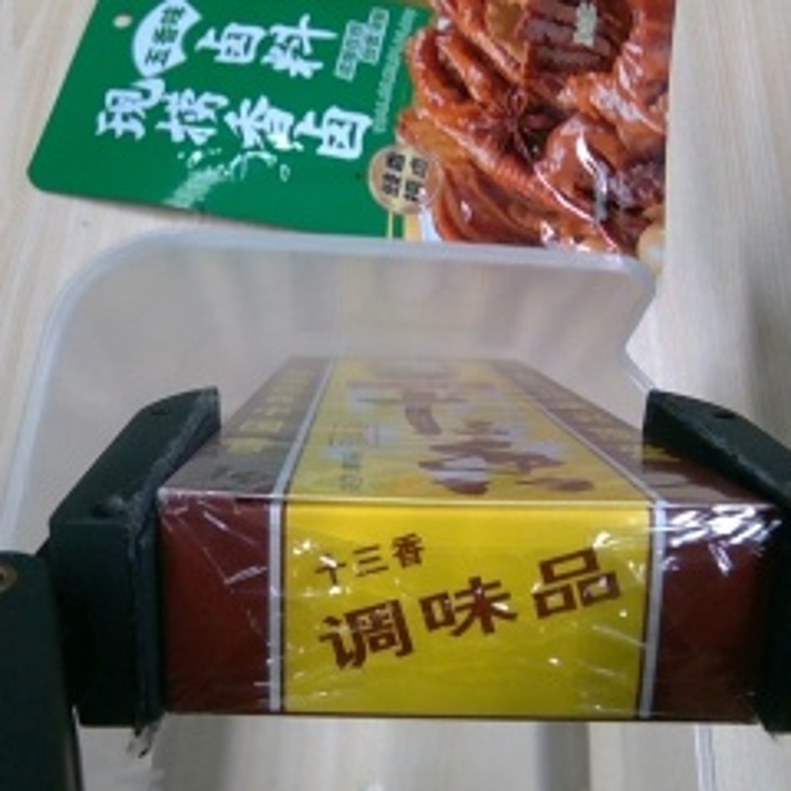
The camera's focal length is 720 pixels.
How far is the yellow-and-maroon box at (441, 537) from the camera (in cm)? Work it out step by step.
Actual size ≈ 5.9 cm
Endpoints: (162, 533), (768, 543)
Size in the image = √((768 - 162)² + (543 - 533)²) = 606 px
Distance = focal length × actual size / size in the image = 720 × 5.9 / 606 = 7.0 cm
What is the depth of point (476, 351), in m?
0.180
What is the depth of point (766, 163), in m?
0.271
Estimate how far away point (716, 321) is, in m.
0.249
